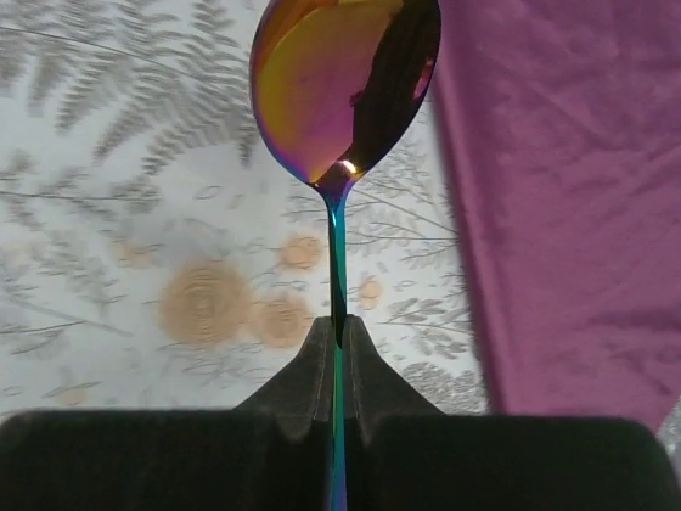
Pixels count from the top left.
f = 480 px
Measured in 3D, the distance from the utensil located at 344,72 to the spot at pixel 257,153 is 14 cm.
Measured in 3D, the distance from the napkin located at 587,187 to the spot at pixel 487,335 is 11 cm.
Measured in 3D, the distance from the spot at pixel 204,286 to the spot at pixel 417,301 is 12 cm.
